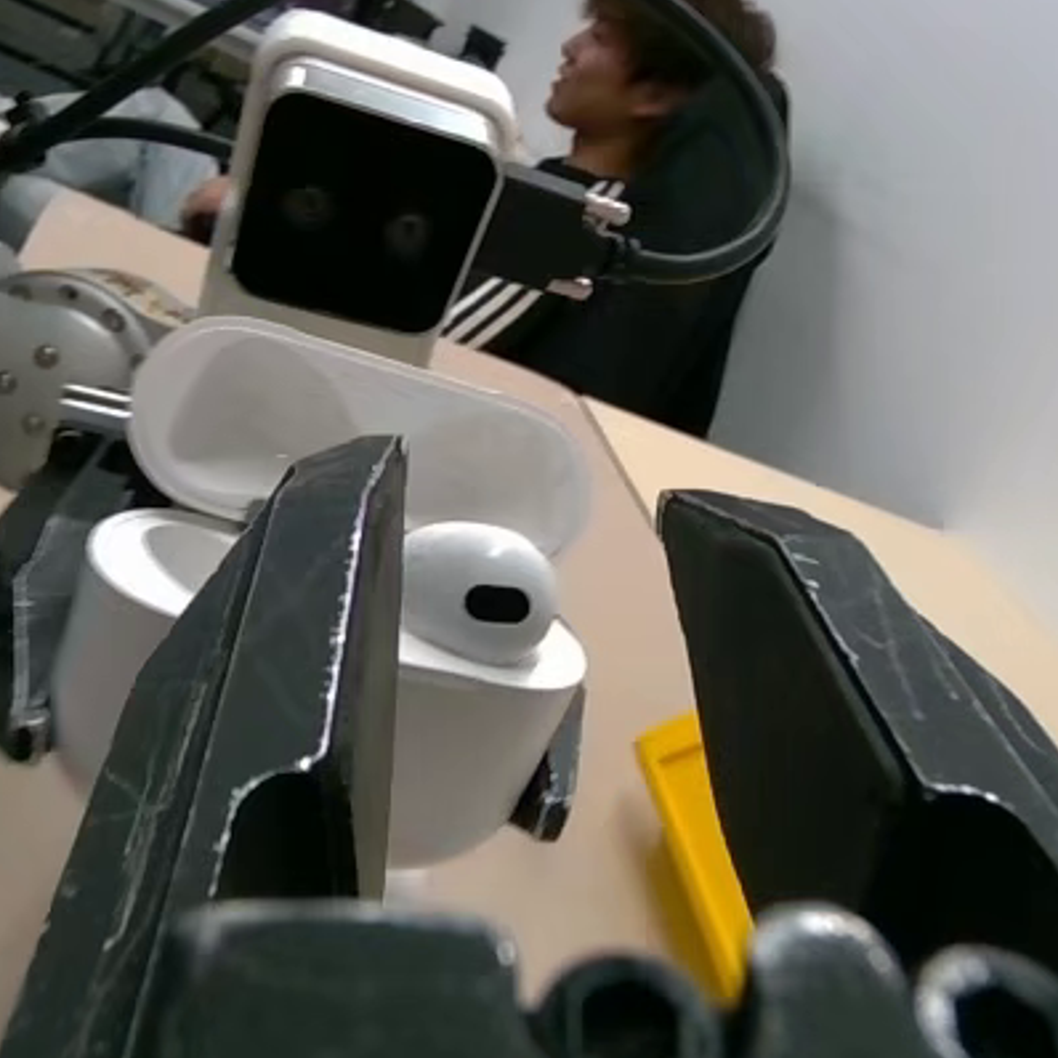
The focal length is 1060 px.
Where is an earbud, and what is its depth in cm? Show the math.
Position in the image: (479, 583)
Endpoints: (476, 659), (484, 524)
Span in the image = √((484 − 476)² + (659 − 524)²) = 135 px
Actual span ≈ 1.5 cm
Distance = focal length × actual span ÷ span in the image = 1060 × 1.5 ÷ 135 = 11.8 cm
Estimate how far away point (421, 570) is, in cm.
12.0
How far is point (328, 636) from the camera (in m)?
0.065
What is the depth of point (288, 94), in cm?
16.8
